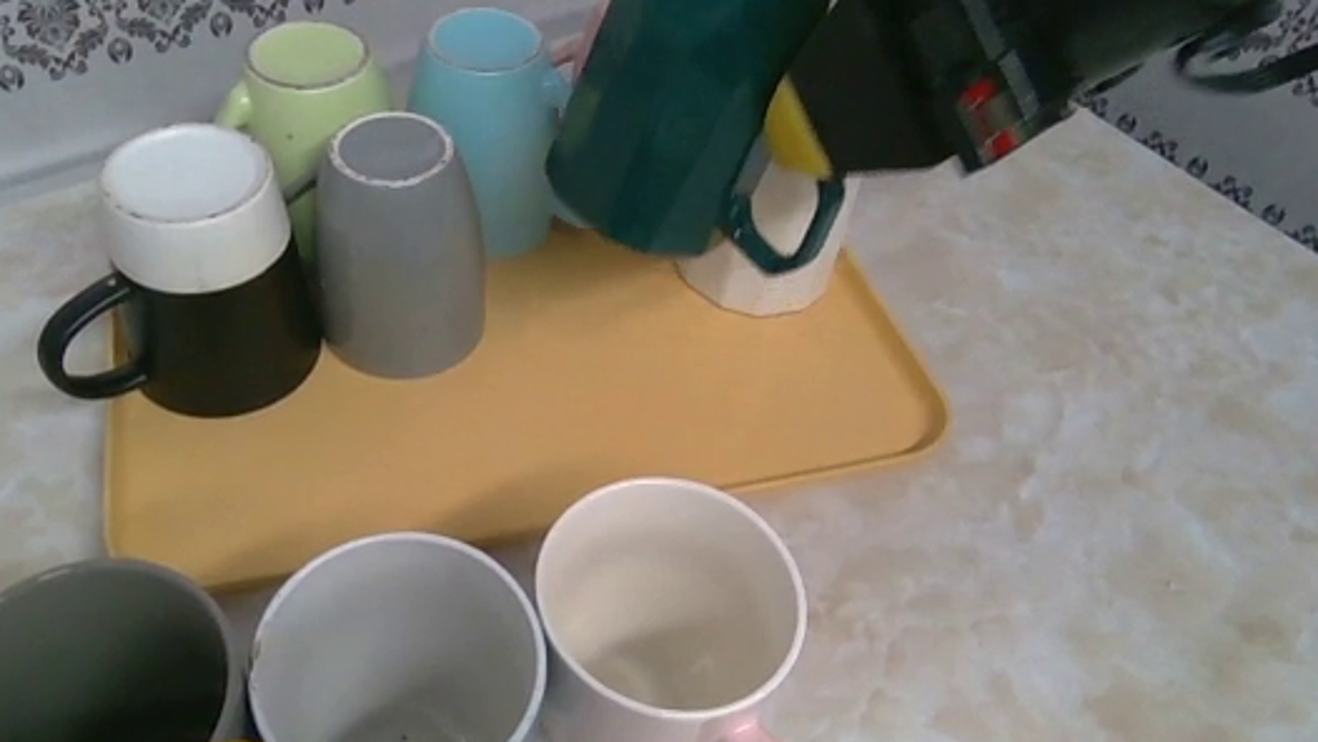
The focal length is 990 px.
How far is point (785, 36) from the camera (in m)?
0.321
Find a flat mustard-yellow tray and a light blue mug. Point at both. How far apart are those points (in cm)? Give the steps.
Flat mustard-yellow tray: pixel (592, 394), depth ≈ 47.0 cm
Light blue mug: pixel (492, 116), depth ≈ 46.1 cm
Offset across the image ≈ 13.8 cm
Depth offset = 47.0 − 46.1 = 0.9 cm
Straight-line distance = √(offset across the image² + depth offset²) = √(13.8² + 0.9²) = 13.8 cm
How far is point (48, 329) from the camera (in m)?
0.396
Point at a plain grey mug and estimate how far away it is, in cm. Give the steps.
Location: (402, 241)
Edges: (396, 111), (404, 377)
Size in the image = √((404 − 396)² + (377 − 111)²) = 266 px
Physical size ≈ 11.8 cm
Distance = focal length × physical size ÷ size in the image = 990 × 11.8 ÷ 266 = 43.9 cm
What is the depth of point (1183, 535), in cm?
44.5
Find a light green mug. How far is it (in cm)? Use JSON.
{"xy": [311, 91], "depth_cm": 43.3}
